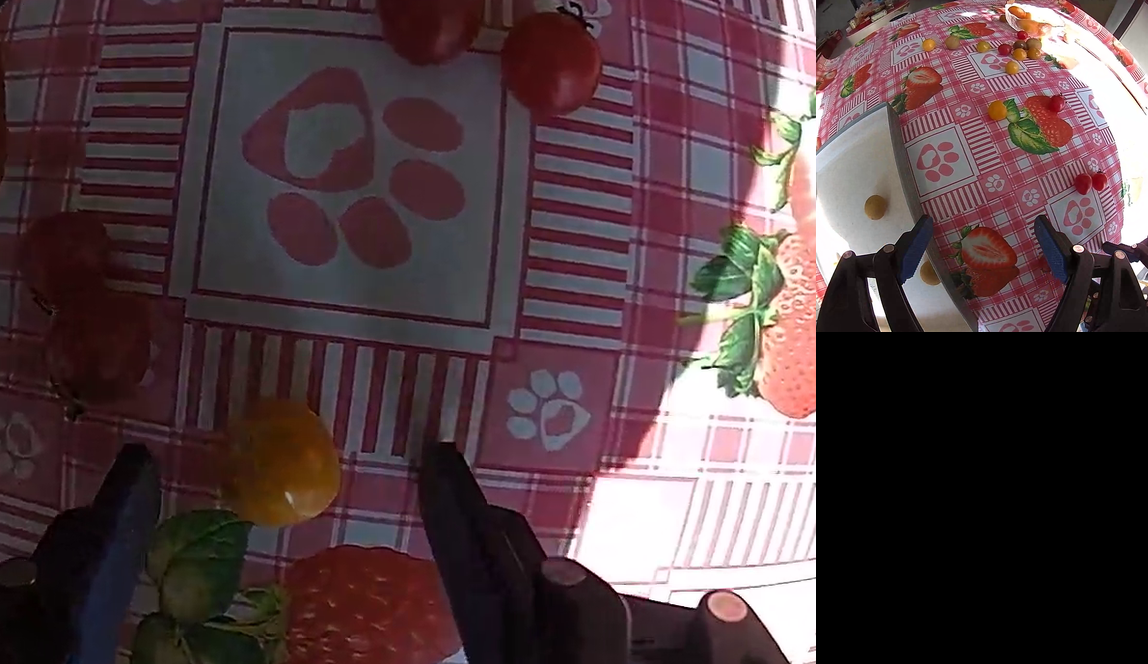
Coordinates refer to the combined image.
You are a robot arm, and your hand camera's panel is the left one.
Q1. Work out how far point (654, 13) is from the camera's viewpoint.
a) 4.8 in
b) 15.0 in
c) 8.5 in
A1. a)

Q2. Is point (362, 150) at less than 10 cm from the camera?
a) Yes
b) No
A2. b)

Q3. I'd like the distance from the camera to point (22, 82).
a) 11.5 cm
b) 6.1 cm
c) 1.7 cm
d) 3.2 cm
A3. a)

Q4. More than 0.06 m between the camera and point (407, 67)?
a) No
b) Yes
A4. b)

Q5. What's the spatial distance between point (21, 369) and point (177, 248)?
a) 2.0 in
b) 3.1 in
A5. a)

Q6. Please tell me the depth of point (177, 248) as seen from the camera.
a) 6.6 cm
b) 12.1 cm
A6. b)

